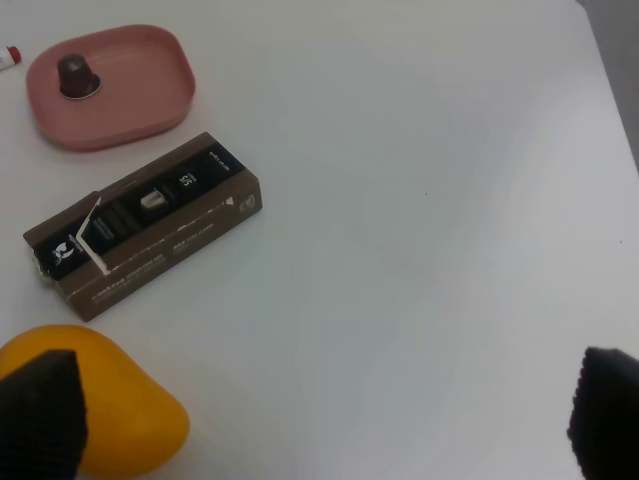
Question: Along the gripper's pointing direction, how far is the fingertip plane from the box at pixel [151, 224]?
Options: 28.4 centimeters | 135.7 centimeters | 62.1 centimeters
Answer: 28.4 centimeters

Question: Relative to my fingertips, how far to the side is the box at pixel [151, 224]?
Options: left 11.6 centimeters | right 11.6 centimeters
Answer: left 11.6 centimeters

